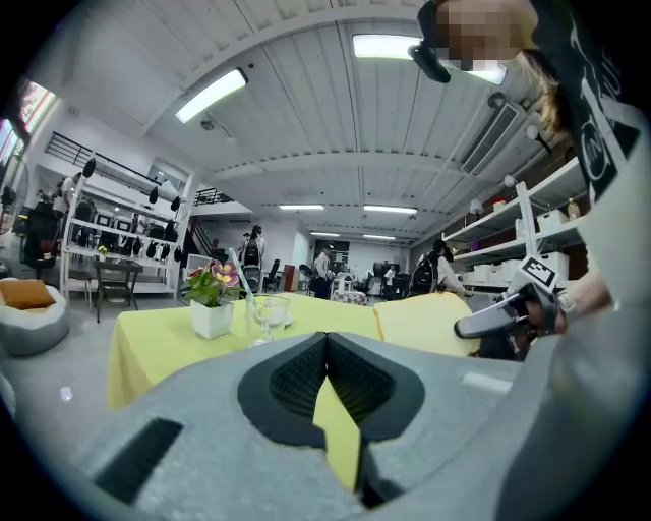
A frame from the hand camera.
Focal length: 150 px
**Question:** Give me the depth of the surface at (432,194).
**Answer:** 3.00 m

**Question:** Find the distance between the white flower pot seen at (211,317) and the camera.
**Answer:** 0.25 m

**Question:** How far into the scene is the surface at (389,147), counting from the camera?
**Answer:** 2.02 m

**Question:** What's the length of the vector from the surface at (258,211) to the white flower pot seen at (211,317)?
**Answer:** 5.41 m

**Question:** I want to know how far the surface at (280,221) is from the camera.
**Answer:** 5.29 m

